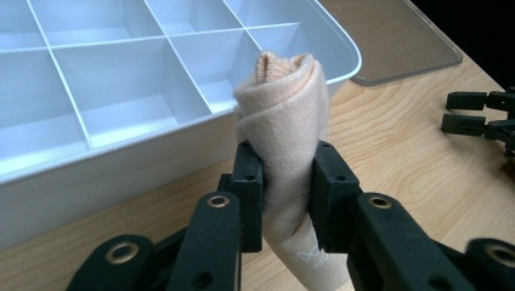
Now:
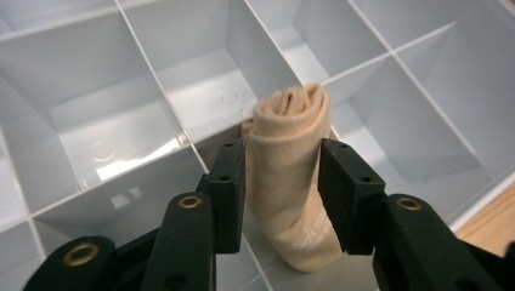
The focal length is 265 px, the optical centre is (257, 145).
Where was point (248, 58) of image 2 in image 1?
[136, 29]
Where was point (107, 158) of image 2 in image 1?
out of view
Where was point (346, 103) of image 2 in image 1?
[226, 80]
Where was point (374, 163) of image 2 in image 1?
hidden
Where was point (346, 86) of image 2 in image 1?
[212, 53]
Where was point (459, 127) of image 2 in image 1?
hidden
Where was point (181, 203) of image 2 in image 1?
on the gripper
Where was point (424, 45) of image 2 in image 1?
[277, 34]
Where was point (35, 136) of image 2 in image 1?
out of view
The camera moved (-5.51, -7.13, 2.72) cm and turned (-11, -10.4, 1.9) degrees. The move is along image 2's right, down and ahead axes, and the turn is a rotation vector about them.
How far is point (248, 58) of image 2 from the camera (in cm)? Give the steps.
Same point in image 1: (136, 29)
Lens distortion: small
With the camera's turn undone = (136, 29) rotated by (11, 10.4, -1.9) degrees = (176, -24)
Shift in y = -24 - 58 = -82 px
Pixels from centre = -24 - 145 = -169 px
Depth = (focal length * move down - pixels from centre * move ahead) / shift = (265 * (-7.13) - (-169) * 2.72) / (-82) = (-1889.45 - (-459.68)) / (-82) = -1429.77 / (-82) = 17.4 cm
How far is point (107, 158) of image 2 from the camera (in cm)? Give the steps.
Same point in image 1: out of view, so can't triangulate
Depth ≈ 15.4 cm
